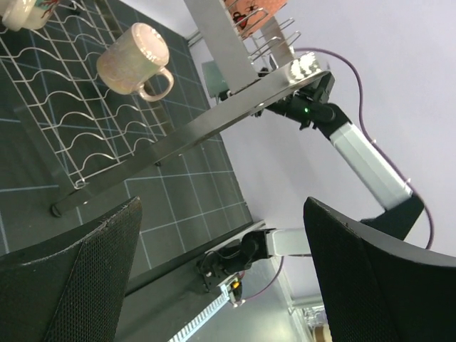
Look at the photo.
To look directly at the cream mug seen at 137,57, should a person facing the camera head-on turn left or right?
right
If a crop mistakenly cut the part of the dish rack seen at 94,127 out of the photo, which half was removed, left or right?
left
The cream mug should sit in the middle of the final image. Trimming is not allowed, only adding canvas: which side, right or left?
left
